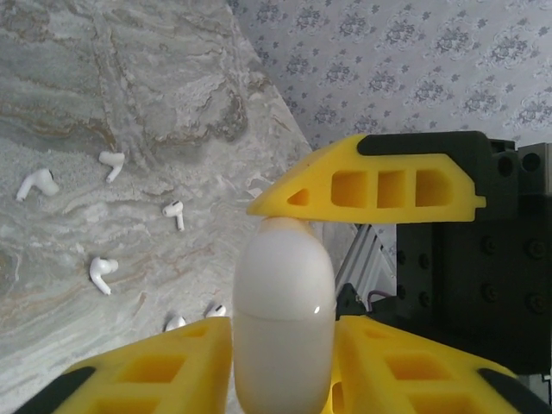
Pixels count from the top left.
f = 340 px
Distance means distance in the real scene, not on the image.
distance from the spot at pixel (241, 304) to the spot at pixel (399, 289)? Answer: 11.1cm.
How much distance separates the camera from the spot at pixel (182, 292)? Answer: 34.8cm.
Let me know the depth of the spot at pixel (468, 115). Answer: 60.4cm.
